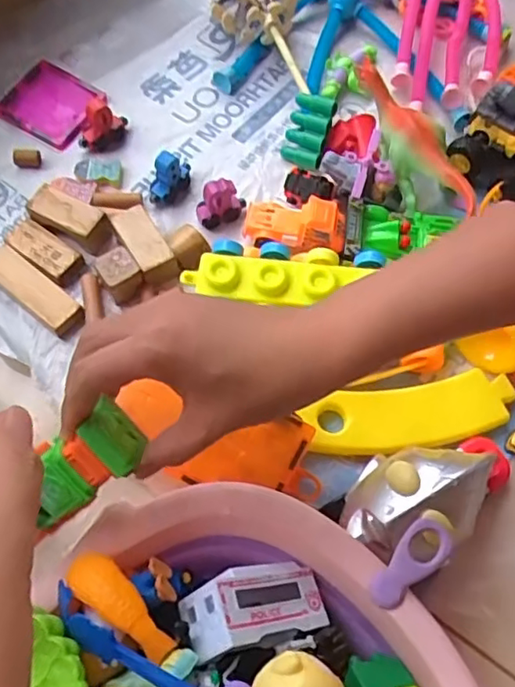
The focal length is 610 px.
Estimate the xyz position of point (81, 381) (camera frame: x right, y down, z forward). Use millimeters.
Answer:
(-81, 18, 286)

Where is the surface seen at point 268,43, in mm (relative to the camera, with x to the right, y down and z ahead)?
(11, -301, 623)

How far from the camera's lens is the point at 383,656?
0.345 m

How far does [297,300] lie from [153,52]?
1.118 ft

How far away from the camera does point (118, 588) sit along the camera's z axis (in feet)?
1.016

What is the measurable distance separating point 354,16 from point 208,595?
1.953 ft

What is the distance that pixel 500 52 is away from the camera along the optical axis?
0.652 metres

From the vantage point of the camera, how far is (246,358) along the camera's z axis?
273 mm

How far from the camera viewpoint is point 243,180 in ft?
1.896

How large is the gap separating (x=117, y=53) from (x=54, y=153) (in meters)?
0.140

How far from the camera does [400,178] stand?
53.7 centimetres

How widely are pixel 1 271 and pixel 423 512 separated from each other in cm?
37.2

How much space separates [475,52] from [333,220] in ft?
0.923

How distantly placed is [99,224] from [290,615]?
0.343m

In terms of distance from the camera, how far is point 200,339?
27.4 cm

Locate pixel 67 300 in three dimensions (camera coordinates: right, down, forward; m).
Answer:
(-0.151, -0.034, 0.495)

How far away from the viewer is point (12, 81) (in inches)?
23.32

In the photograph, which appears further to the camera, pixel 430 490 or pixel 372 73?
pixel 372 73

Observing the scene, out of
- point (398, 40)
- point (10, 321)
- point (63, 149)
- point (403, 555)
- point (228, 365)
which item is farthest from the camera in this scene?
point (398, 40)

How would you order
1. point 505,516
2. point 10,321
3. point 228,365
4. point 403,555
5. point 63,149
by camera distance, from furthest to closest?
1. point 63,149
2. point 10,321
3. point 505,516
4. point 403,555
5. point 228,365

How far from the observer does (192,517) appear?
35.1cm

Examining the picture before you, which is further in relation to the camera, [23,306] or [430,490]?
[23,306]

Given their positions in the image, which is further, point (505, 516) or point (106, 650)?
point (505, 516)
